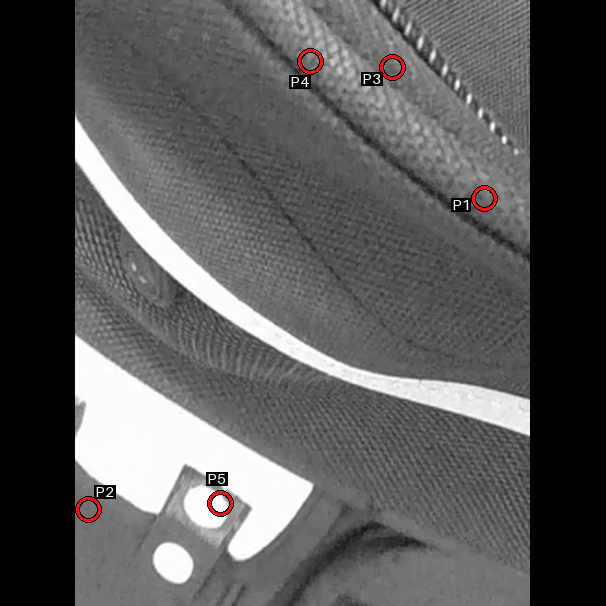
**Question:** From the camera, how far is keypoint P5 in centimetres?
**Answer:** approx. 22.7 cm

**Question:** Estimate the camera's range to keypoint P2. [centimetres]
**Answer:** approx. 25.0 cm

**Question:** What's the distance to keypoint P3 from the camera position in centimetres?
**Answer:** approx. 6.8 cm

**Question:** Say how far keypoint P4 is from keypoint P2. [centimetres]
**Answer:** approx. 21.8 cm

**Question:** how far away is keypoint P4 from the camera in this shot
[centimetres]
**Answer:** approx. 6.6 cm

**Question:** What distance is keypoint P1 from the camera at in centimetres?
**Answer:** approx. 6.2 cm

